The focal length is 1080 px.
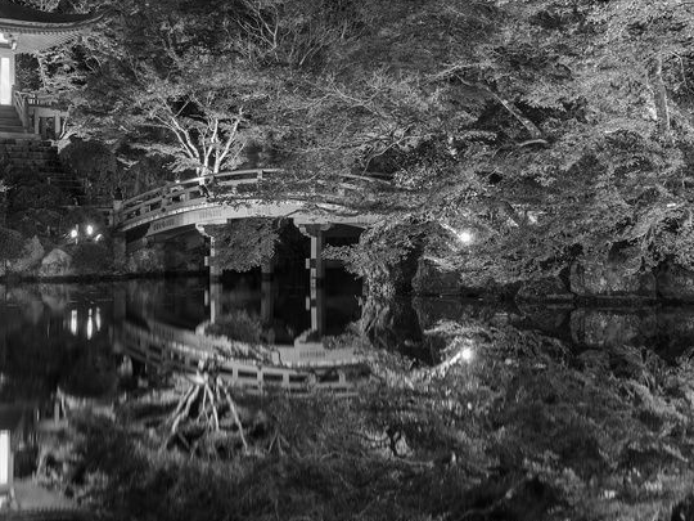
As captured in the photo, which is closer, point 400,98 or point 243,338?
point 243,338

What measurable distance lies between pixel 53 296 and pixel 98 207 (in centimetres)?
459

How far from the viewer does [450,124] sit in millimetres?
17266

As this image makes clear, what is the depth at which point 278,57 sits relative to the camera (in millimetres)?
22314

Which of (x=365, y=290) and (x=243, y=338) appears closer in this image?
(x=243, y=338)

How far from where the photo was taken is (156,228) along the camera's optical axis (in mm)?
22930

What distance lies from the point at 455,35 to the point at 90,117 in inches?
418

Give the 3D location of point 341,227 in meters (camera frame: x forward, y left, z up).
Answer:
(27.68, 0.16, 0.85)

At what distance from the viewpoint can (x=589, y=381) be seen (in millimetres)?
10496

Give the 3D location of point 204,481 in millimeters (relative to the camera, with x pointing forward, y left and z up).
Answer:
(6884, 902, -1400)

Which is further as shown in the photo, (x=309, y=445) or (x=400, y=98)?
(x=400, y=98)

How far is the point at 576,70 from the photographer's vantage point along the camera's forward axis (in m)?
15.6

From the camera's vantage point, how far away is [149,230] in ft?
75.9

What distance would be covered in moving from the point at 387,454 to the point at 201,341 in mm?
6532

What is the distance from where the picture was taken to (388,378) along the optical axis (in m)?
10.8

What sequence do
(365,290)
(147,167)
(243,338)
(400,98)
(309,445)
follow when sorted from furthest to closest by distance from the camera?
(147,167) → (365,290) → (400,98) → (243,338) → (309,445)

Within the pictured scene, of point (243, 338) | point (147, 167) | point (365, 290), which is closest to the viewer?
point (243, 338)

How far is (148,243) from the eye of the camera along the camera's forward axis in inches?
913

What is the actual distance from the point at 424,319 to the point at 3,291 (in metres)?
7.95

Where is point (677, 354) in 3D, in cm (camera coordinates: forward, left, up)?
(1226, -357, -100)

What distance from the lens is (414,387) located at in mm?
10231

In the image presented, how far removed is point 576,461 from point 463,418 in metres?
1.42

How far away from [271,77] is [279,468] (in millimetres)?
14081
